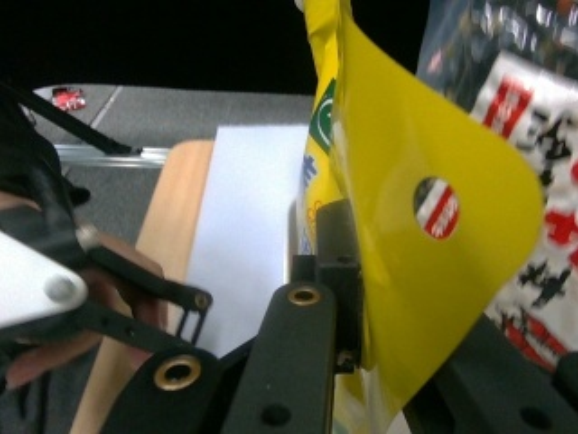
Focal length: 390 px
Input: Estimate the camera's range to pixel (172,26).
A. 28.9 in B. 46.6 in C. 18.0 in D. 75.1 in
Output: B.
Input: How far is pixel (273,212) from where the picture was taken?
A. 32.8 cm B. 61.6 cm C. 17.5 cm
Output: A.
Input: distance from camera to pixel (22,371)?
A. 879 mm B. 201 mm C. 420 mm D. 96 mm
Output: B.
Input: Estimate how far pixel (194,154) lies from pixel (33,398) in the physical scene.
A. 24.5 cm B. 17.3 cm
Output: A.
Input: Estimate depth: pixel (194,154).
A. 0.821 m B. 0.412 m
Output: B.
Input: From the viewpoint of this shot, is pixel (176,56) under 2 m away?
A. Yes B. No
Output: A.
